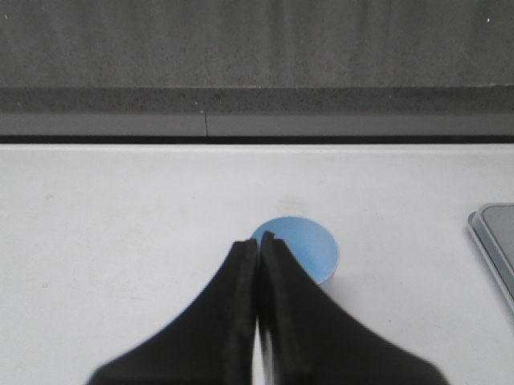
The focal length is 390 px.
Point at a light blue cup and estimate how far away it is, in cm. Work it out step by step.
Location: (313, 245)
Opposite edges: (271, 220), (336, 266)
Size in pixels = √((336 - 271)² + (266 - 220)²) = 80 px
Real size ≈ 6.8 cm
Distance = focal length · real size / size in pixels = 390 · 6.8 / 80 = 33.1 cm
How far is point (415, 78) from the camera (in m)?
0.516
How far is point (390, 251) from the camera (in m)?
0.422
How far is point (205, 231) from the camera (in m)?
0.449
